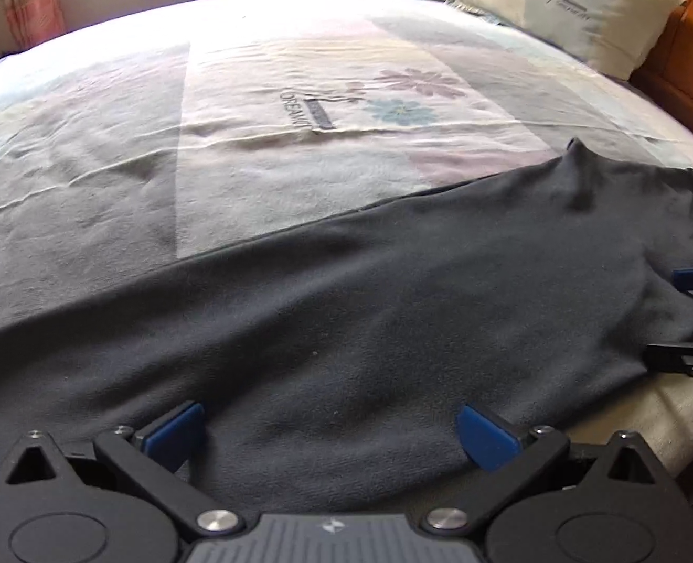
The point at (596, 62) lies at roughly 71.9 centimeters from the camera.
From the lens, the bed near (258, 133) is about 29.7 centimeters away.
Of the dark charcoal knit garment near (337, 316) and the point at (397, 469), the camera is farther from the dark charcoal knit garment near (337, 316).
